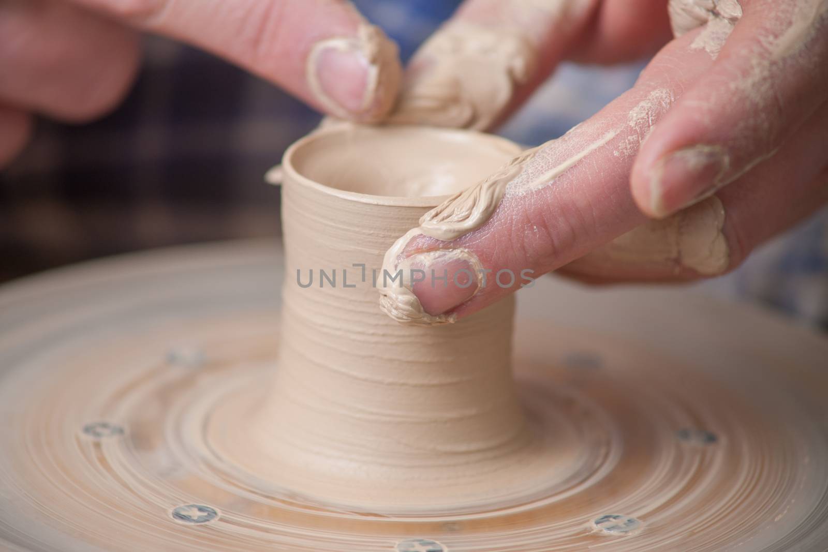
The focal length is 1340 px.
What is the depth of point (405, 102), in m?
0.308
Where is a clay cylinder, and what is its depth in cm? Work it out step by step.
Position in the image: (365, 357)
Edges: (365, 129), (398, 503)
Span in the image = sqrt((398 - 365)^2 + (503 - 129)^2) = 375 px
Physical span ≈ 7.9 cm
Depth = focal length * physical span / span in the image = 1340 * 7.9 / 375 = 28.2 cm
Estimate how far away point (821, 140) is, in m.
0.281
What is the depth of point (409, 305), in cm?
25.6
